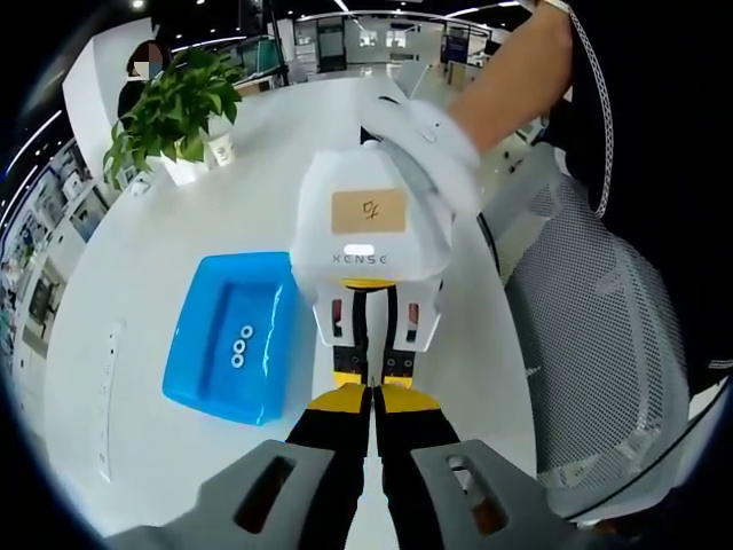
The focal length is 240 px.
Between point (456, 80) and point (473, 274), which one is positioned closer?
point (473, 274)

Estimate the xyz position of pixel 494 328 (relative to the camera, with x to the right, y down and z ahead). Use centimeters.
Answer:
(13.6, 5.7, 23.9)

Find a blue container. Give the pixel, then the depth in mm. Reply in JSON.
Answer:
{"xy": [201, 356], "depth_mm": 212}

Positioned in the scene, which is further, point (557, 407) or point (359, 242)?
point (557, 407)

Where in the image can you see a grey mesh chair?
(596, 332)

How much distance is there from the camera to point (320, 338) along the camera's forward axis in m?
0.239

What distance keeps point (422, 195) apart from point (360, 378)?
13.2 centimetres

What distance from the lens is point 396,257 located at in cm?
8.2

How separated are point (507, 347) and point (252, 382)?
270 mm

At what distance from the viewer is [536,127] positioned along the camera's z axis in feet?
4.326

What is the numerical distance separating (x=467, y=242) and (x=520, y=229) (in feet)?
0.275

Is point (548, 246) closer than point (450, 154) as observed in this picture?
No

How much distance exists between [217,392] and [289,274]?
15.3cm

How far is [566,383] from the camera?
0.173 metres

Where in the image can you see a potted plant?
[173,109]

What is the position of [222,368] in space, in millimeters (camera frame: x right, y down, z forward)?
(-161, 99, 213)

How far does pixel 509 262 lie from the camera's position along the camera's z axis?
31.1 centimetres

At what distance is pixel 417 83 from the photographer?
2.580ft

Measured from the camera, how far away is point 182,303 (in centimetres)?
26.2

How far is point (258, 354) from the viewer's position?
224 millimetres
